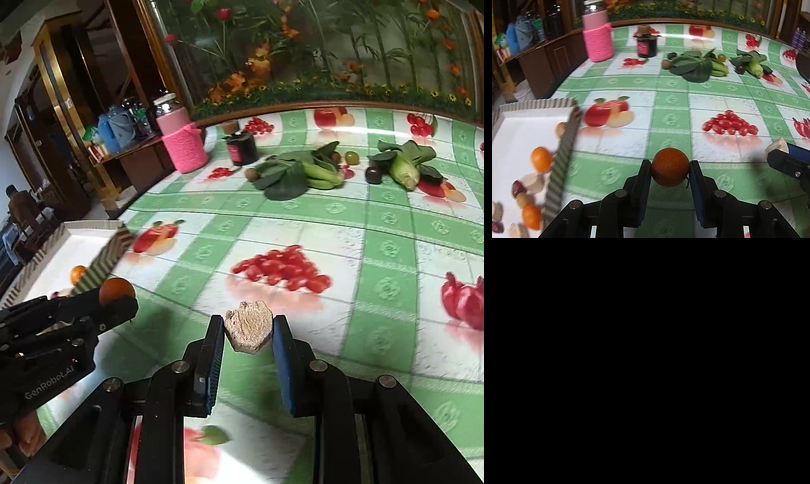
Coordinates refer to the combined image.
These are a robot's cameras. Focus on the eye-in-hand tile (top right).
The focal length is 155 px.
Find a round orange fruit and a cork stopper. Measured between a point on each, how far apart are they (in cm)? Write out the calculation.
Round orange fruit: pixel (670, 168), depth ≈ 10.7 cm
Cork stopper: pixel (643, 29), depth ≈ 33.3 cm
Difference in the image plane ≈ 28.8 cm
Depth difference = 33.3 − 10.7 = 22.6 cm
Total distance = √(difference in the image plane² + depth difference²) = √(28.8² + 22.6²) = 36.6 cm
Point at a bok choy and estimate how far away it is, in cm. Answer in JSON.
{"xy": [755, 69], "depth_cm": 33.5}
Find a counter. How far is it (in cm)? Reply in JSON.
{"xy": [721, 105], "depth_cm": 26.0}
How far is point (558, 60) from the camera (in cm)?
100.1
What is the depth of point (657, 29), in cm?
45.4
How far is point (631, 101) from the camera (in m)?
0.260
